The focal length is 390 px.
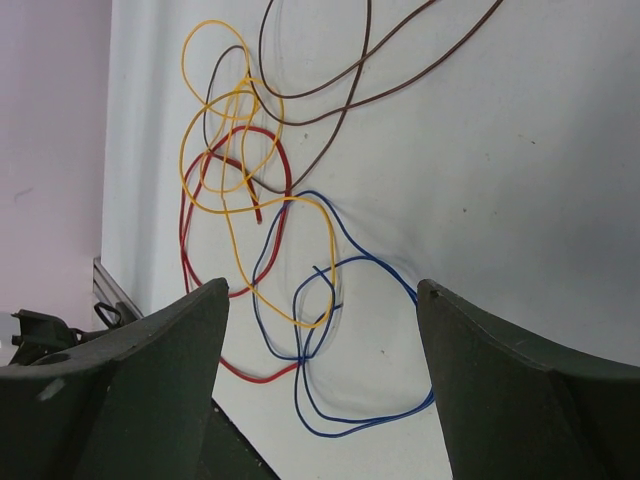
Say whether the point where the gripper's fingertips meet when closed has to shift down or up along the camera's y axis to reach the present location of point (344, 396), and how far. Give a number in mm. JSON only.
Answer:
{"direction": "down", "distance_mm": 75}

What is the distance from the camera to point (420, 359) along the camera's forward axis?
0.630 ft

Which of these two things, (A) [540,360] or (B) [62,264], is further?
(B) [62,264]

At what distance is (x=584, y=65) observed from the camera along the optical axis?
0.138 m

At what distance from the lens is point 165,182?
460mm

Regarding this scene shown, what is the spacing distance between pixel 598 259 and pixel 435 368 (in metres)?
0.071

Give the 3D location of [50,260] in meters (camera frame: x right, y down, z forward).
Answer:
(-0.508, 0.033, 0.716)

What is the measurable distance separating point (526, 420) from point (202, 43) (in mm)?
417

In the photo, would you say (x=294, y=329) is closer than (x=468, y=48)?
No

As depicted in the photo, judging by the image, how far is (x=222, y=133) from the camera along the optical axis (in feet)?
1.141

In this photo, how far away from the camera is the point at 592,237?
0.137m

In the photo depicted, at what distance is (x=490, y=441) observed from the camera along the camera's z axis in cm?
8.3

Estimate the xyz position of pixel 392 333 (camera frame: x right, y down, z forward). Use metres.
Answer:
(0.036, 0.048, 0.205)

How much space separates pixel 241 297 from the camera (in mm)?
325

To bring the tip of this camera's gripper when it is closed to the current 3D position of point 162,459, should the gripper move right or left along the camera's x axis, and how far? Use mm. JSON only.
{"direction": "left", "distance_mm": 36}

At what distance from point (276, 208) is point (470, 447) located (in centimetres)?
21.6

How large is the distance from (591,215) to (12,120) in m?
0.808

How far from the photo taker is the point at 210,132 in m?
0.366

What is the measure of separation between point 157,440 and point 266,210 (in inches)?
8.67

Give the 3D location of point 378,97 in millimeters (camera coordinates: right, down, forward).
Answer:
(29, -77, 207)

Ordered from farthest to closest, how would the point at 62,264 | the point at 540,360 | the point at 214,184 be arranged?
the point at 62,264
the point at 214,184
the point at 540,360

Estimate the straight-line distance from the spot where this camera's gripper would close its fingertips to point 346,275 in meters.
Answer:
0.083

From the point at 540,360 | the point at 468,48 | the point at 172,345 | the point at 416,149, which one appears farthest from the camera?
the point at 416,149

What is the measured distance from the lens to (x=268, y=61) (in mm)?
293

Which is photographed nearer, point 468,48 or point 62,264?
point 468,48

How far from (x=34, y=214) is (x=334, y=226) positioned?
68.5 centimetres

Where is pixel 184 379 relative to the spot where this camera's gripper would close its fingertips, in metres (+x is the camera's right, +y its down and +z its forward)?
(-0.035, 0.019, -0.048)
